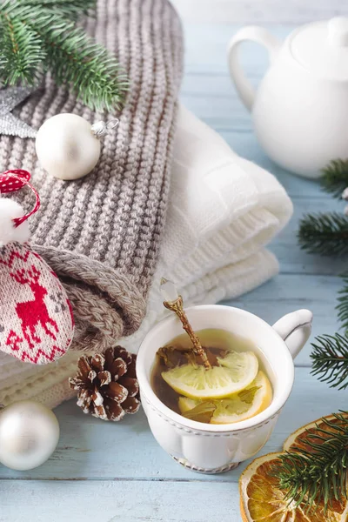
1. How far away does the lemon slice in tea at column 214, row 377 sit from the point where this was shot (millimetres)? Return JSON.
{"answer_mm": 579}
2. Estimate the distance from the camera to the twig in tea at column 179, row 311. I need it in millimetres. Return JSON.
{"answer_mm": 576}
3. Compute the depth of the pine cone in camera coordinates. I need it in millimetres. Return JSON.
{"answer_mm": 609}
4. Has the white teacup got more than 1100 millimeters of space between it and the camera? Return JSON.
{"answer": false}
5. How far back from the lens is the white christmas bauble at column 67, row 146 (millimetres)? Return JSON.
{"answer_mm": 591}
6. 300 millimeters: is the surface at column 103, row 324 farther than that from the camera? Return JSON.
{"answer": true}
7. If I'm looking through this camera, how far away is the surface at column 92, row 250 (millimetres)? Return JSON.
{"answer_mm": 567}
